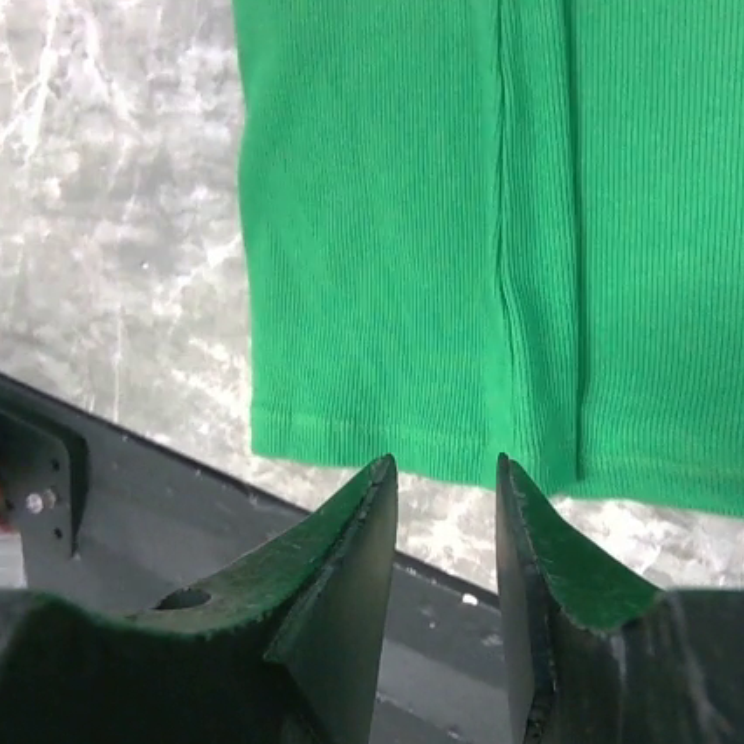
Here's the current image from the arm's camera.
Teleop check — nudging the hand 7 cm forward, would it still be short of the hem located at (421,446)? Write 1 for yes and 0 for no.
0
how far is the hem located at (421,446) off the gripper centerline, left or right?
It comes to 1.1 cm left.
